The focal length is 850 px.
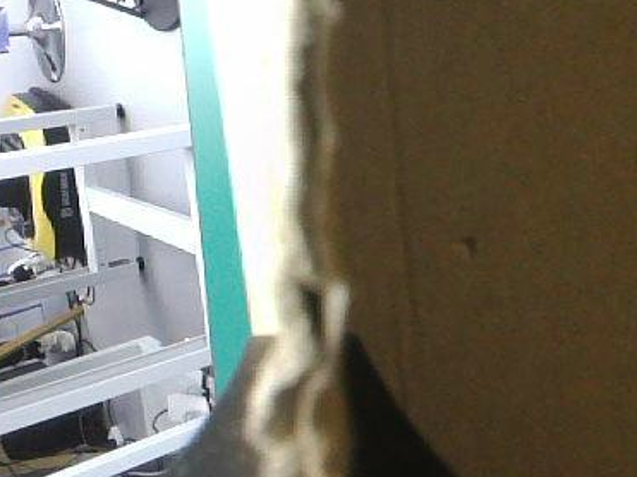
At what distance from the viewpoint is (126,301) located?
10.280 feet

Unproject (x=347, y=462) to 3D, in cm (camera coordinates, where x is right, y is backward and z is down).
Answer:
(0.3, -8.6, 2.2)

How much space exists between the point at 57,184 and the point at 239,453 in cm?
314.7

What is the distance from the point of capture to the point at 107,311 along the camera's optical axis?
3298 millimetres

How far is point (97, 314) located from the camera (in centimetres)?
340.4

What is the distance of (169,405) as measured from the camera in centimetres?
300.0

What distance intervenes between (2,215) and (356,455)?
3.671 metres

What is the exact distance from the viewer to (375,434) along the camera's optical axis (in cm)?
9.1

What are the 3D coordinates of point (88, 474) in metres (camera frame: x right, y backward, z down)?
(-0.737, -2.795, 0.753)

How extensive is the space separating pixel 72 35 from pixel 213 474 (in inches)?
121.01

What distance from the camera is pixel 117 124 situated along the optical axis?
9.135ft

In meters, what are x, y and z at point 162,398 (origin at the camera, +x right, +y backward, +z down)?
(-0.544, -3.008, 0.556)

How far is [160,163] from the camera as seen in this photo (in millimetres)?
2464

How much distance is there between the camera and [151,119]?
258.4 cm

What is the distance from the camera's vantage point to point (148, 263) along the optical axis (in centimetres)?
290.6
